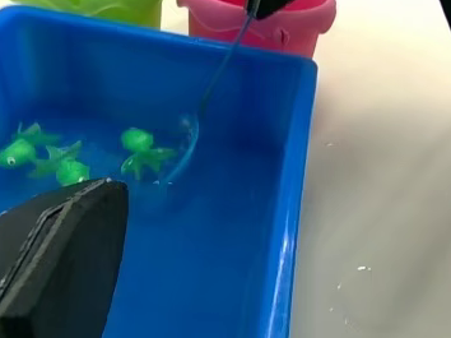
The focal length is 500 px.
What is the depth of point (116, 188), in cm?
9.3
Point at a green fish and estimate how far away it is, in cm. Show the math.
Location: (71, 170)
Edges: (56, 172), (88, 172)
Size in the image = 88 - 56 = 32 px
True size ≈ 1.8 cm
Depth = focal length * true size / size in the image = 500 * 1.8 / 32 = 28.1 cm
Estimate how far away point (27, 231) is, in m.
0.069
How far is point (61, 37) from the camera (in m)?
0.331
